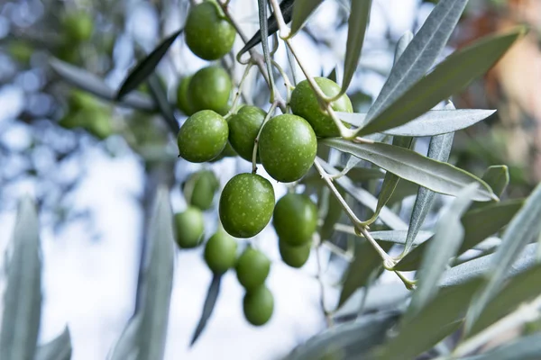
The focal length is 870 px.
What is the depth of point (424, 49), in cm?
24.3
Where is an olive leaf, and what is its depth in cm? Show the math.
Location: (415, 167)
Opposite edges: (319, 140), (496, 198)
Apparent size = √((496 - 319)² + (198 - 140)²) = 186 px
Actual size ≈ 5.5 cm
Depth = focal length × actual size / apparent size = 870 × 5.5 / 186 = 25.7 cm
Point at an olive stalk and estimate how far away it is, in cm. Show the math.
Location: (259, 134)
Opposite edges: (252, 172), (274, 101)
Apparent size = √((274 - 252)² + (172 - 101)²) = 74 px
Actual size ≈ 2.4 cm
Depth = focal length × actual size / apparent size = 870 × 2.4 / 74 = 28.2 cm
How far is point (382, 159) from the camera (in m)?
0.261
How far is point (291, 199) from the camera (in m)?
0.352
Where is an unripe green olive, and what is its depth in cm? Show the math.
Location: (288, 148)
Opposite edges: (287, 182), (288, 114)
Apparent size = √((288 - 287)² + (182 - 114)²) = 68 px
Actual size ≈ 2.1 cm
Depth = focal length × actual size / apparent size = 870 × 2.1 / 68 = 26.9 cm
